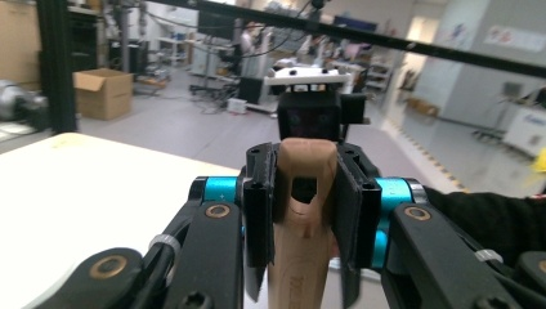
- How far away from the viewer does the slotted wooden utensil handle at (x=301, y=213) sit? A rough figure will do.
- About 0.1 m
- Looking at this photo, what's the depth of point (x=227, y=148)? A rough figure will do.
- About 2.3 m
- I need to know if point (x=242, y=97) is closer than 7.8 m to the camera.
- Yes
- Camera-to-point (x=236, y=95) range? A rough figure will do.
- About 3.6 m
